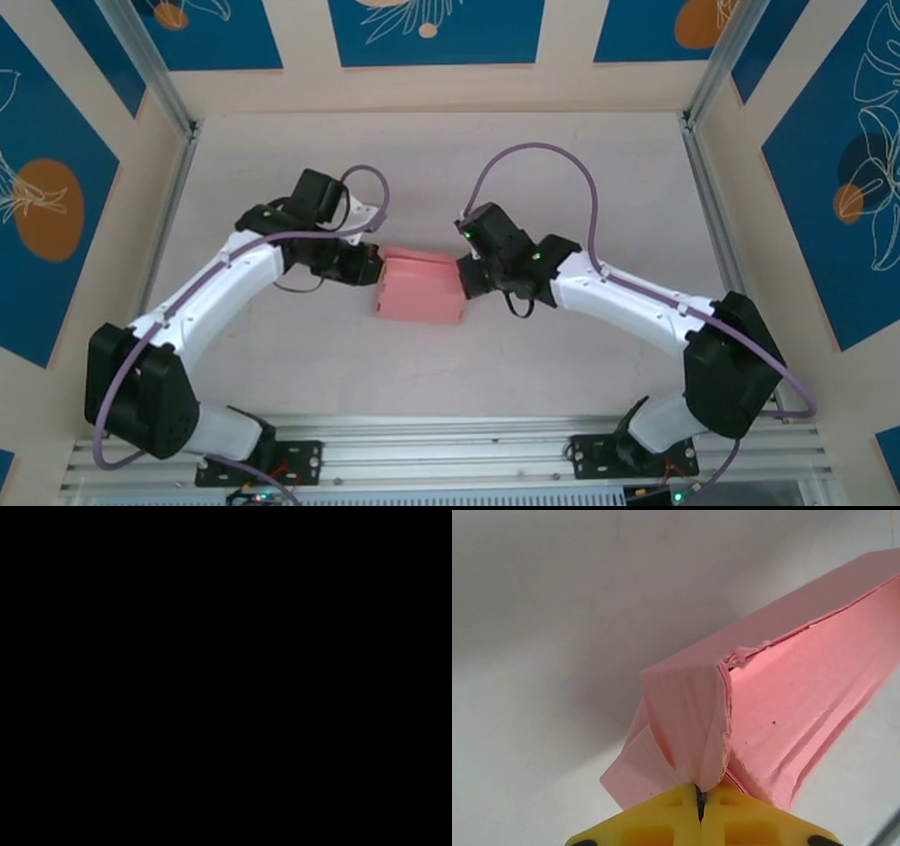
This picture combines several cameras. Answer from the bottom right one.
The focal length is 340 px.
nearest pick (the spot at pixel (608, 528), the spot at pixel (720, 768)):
The spot at pixel (720, 768).
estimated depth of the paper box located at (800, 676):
10.8 cm.
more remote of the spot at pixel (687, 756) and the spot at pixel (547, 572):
The spot at pixel (547, 572).
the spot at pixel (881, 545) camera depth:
31.9 cm.
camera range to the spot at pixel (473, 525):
20.6 cm.
